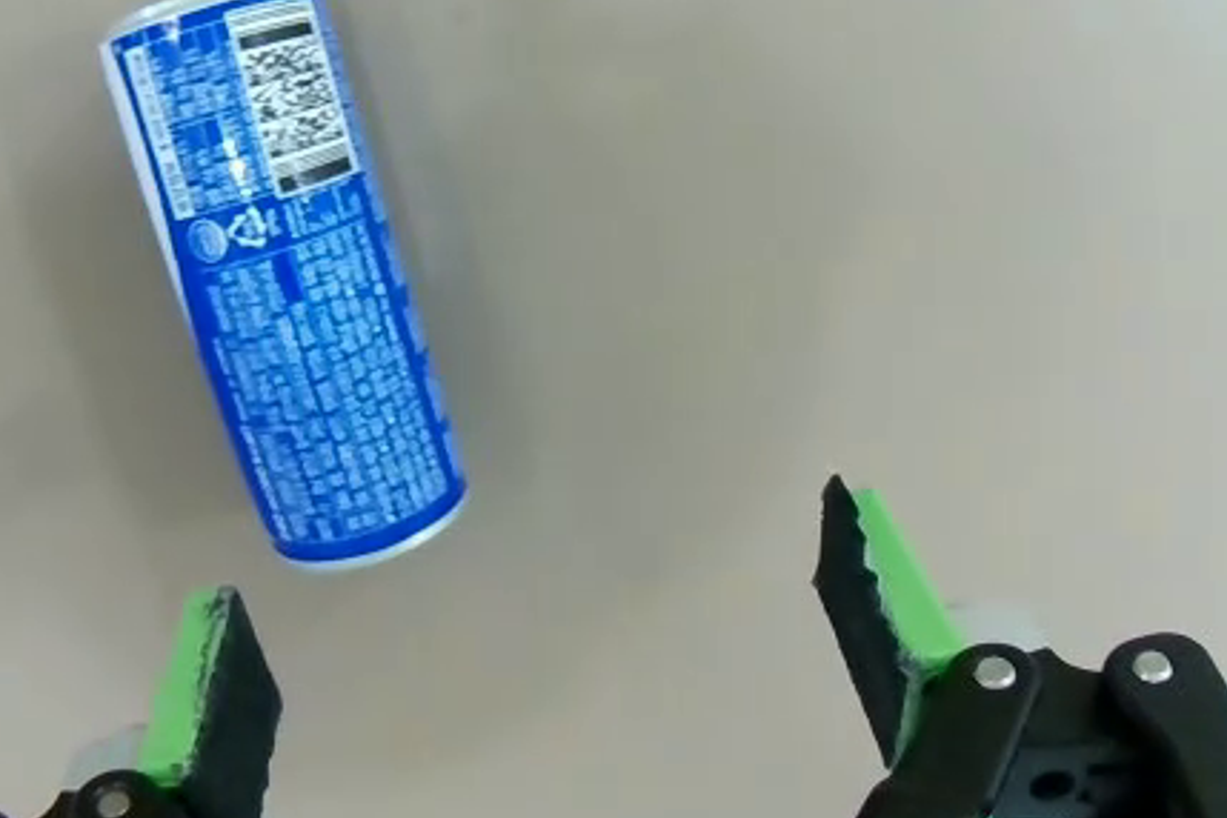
If a claw at its widest opening fit the blue can @ column 230, row 72 with no room to spare, could it pick up the barcode @ column 287, row 72?
yes
For a product photo, which of the blue can @ column 230, row 72 or the barcode @ column 287, row 72 would need the bigger light tent?
the blue can
If I add a logo on one half, which half keeps it off the blue can @ column 230, row 72, left or right?
right
If the image were rotated 180 degrees, which side would the blue can @ column 230, row 72 be on, left or right?
right
